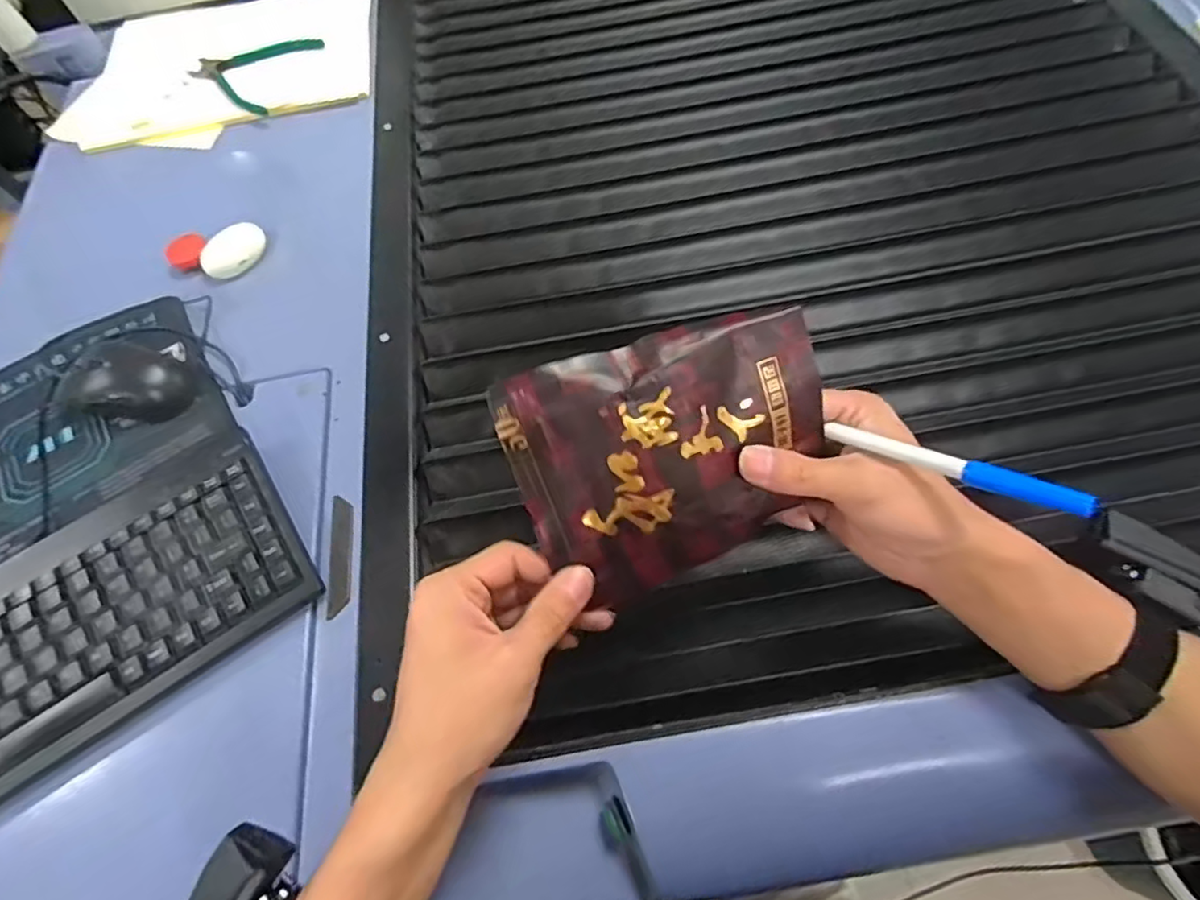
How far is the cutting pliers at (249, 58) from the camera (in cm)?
69.0
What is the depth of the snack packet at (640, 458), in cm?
30.7
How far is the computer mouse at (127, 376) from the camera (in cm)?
49.4
